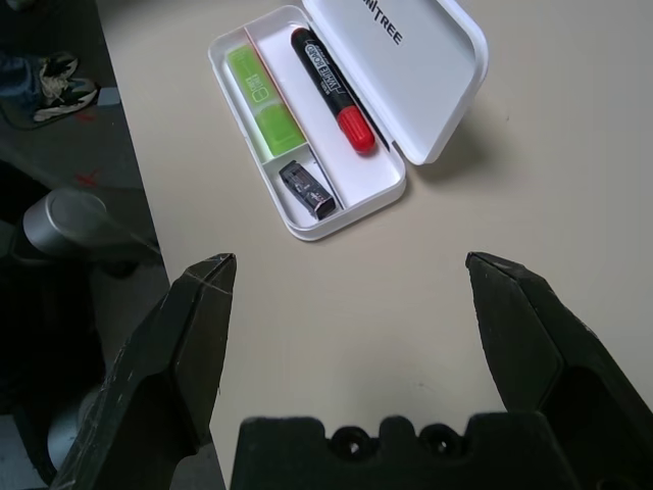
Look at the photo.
Question: Does a 0.4 inches opening suffice to grasp the green highlighter across its width?
1) Yes
2) No
Answer: 2

Question: Does the red-and-black marker measure wider than 0.3 inches across?
1) Yes
2) No
Answer: 1

Question: In terms of depth, which comes first from the camera: the case or the red-and-black marker?
1) the case
2) the red-and-black marker
Answer: 1

Question: Report the depth value at the green highlighter.
1) 2 inches
2) 11 inches
3) 3 inches
4) 6 inches
Answer: 2

